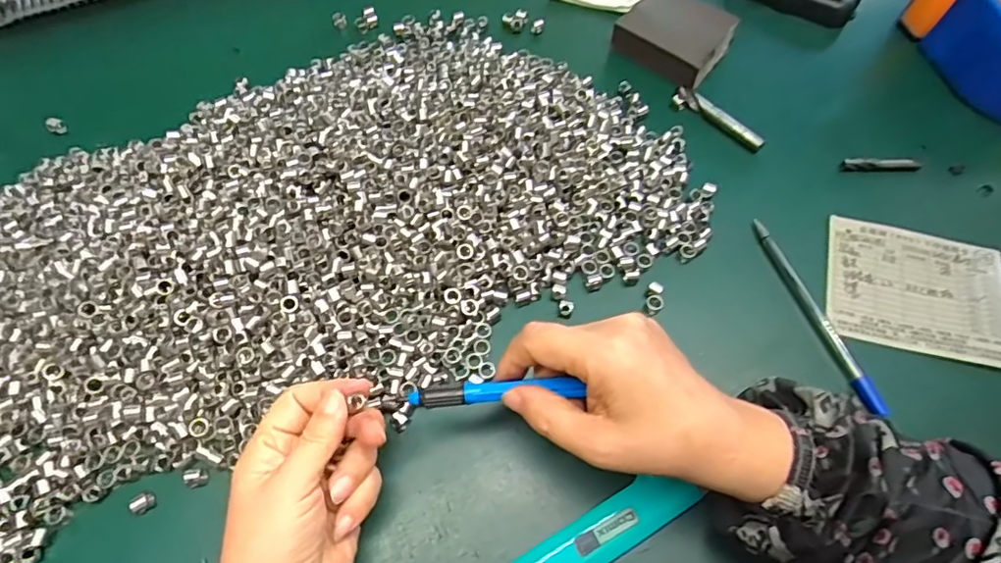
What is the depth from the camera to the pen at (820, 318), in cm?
34.9
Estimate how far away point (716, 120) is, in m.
0.41
